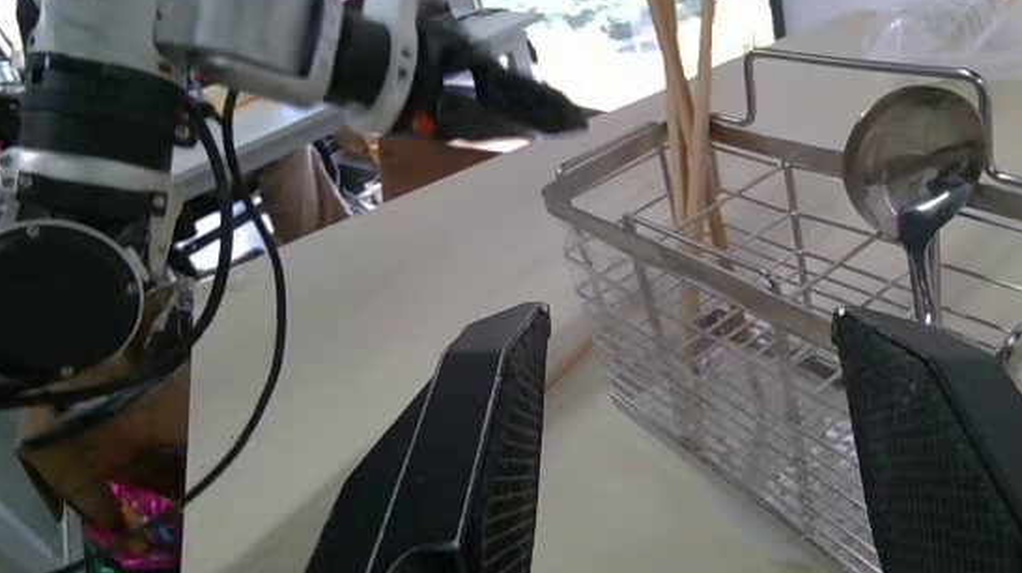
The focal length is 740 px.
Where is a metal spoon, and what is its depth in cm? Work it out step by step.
Position in the image: (914, 168)
Edge pixels: (843, 180), (956, 212)
Apparent size = √((956 − 843)² + (212 − 180)²) = 117 px
True size ≈ 3.9 cm
Distance = focal length × true size ÷ apparent size = 740 × 3.9 ÷ 117 = 24.7 cm
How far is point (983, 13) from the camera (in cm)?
62.0
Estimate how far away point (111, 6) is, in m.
0.293
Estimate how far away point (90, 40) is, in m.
0.291
